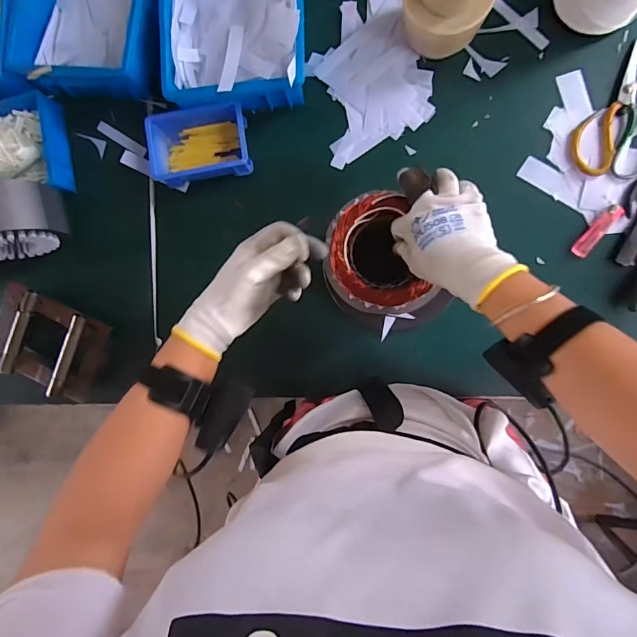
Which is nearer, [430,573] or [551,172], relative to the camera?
[430,573]

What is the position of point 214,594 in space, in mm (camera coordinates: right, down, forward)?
(-51, 132, 203)

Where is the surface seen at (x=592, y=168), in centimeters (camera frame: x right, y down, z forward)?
(37.2, -20.7, 58.8)

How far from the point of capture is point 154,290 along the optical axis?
654 mm

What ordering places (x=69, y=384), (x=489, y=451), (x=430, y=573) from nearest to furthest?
(x=430, y=573) < (x=489, y=451) < (x=69, y=384)

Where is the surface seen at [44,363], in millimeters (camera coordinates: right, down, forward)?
(-449, 72, 658)

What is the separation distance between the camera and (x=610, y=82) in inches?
23.05

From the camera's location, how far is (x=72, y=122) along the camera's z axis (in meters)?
0.654

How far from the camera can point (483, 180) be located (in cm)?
61.3

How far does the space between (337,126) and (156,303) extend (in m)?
0.393

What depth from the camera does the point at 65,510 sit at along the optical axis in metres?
0.322

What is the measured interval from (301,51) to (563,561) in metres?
0.606

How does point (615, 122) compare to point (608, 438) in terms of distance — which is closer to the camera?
point (608, 438)

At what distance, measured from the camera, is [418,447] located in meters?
0.349

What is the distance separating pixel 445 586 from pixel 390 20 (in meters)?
0.692

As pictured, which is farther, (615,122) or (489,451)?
(615,122)

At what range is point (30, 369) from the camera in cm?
65.3

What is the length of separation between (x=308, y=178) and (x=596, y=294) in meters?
0.442

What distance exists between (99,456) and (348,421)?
0.222 m

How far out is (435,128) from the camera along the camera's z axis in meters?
0.612

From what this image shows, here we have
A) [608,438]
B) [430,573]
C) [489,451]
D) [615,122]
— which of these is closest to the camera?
[430,573]

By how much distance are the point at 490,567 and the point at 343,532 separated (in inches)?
2.85

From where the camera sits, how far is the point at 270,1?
56.2cm
